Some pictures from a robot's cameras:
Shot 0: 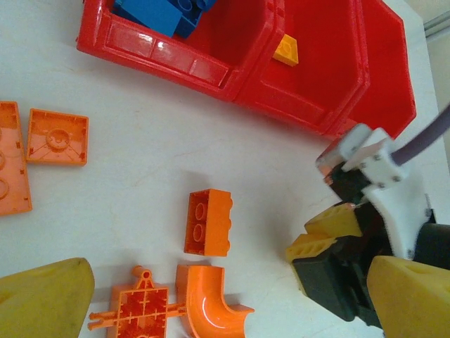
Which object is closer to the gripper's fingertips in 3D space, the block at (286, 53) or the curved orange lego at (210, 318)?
the curved orange lego

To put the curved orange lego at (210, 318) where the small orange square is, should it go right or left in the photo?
left

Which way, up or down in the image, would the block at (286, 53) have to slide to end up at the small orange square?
down

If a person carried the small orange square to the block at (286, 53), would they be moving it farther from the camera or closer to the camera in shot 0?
farther

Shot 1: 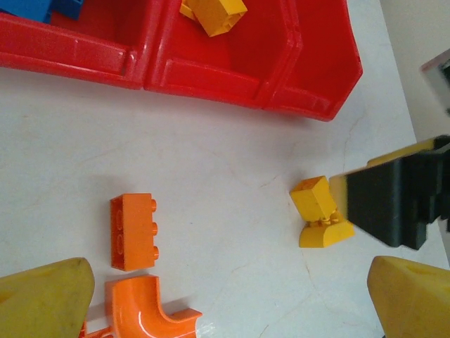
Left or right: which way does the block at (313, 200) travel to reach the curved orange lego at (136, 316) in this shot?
left

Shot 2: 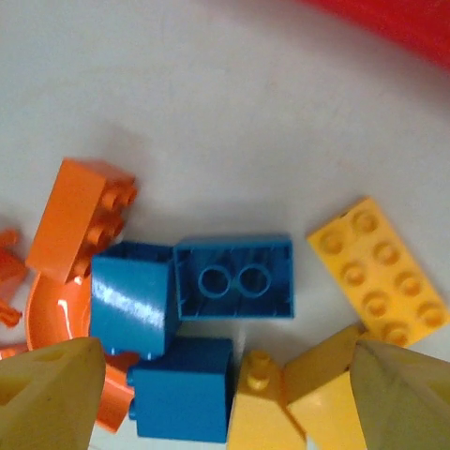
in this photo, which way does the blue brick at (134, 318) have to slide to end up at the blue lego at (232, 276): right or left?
right

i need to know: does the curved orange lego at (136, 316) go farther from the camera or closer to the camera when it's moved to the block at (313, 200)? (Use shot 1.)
farther

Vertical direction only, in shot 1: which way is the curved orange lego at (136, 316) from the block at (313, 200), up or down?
down

